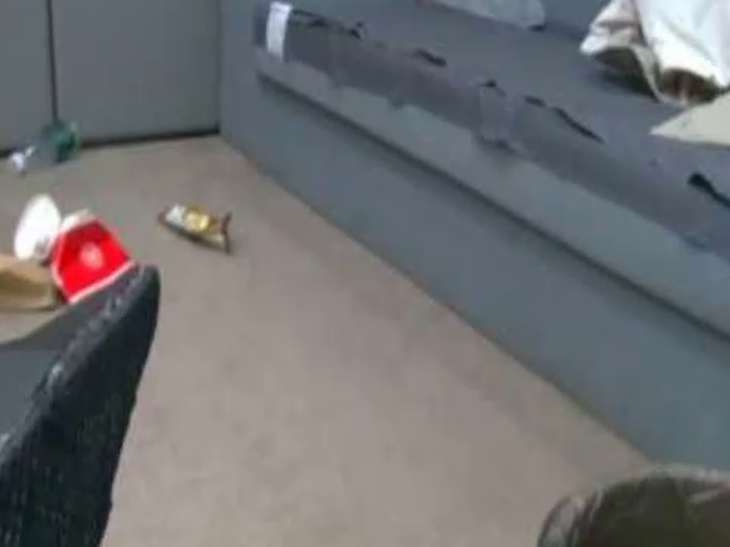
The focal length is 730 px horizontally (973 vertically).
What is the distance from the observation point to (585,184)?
969mm

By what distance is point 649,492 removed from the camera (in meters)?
0.469

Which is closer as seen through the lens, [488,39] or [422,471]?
[422,471]

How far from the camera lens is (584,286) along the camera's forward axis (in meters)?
1.007

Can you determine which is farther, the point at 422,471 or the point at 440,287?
the point at 440,287

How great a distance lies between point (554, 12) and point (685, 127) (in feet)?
2.246

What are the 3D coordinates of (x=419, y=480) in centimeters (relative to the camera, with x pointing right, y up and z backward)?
(6.5, -18.7, -87.7)

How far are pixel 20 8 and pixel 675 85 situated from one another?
4.121ft

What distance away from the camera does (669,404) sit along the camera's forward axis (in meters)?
0.927

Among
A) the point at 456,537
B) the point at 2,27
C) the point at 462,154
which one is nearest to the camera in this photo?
the point at 456,537

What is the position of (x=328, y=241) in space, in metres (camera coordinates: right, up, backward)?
(-0.070, 0.043, -1.405)

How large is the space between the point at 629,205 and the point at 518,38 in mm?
630

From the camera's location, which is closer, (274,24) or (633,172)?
(633,172)

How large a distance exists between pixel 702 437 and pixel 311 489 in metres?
0.480

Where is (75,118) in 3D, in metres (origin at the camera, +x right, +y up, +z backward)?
(-0.634, 0.252, -1.626)

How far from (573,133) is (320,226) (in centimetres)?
59.7

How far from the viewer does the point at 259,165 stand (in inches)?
65.65

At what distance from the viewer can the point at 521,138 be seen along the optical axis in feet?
3.435

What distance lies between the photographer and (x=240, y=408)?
3.107 ft

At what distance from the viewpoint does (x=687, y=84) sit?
1204mm

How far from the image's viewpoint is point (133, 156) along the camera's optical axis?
164.7 cm

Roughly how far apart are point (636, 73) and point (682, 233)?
18.59 inches

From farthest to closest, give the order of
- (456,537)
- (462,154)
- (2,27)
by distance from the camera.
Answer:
(2,27), (462,154), (456,537)
